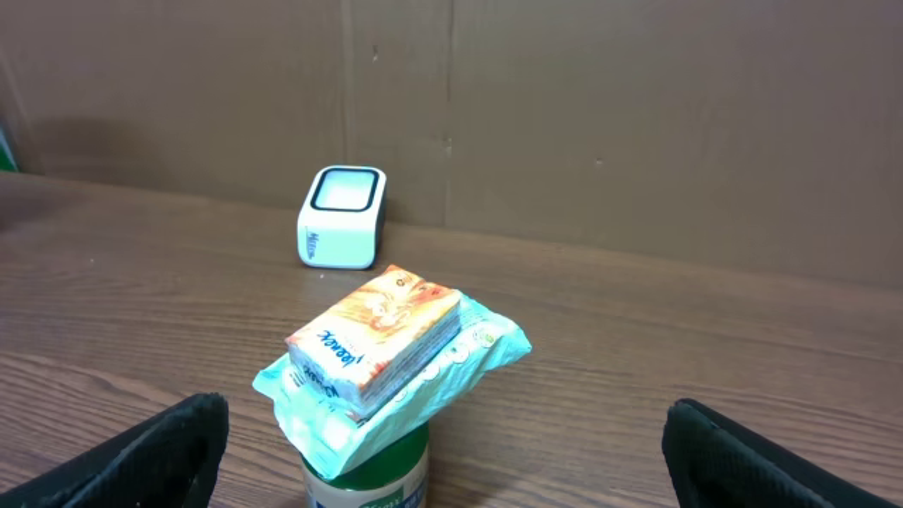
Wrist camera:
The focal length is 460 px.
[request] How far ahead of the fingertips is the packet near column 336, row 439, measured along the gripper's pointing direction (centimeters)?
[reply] 7.1 centimeters from the fingertips.
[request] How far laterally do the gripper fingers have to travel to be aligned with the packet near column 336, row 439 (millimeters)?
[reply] 47 millimeters to the left, approximately.
